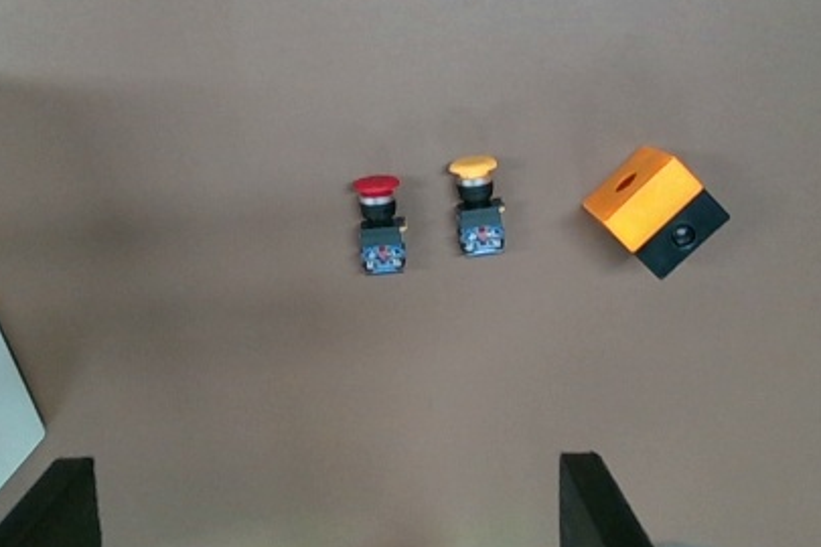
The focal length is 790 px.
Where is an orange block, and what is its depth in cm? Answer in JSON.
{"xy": [643, 195], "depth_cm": 57.8}
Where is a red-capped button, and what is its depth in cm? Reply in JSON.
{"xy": [382, 185], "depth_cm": 62.9}
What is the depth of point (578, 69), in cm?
63.7
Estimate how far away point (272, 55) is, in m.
0.640
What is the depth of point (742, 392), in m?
0.683
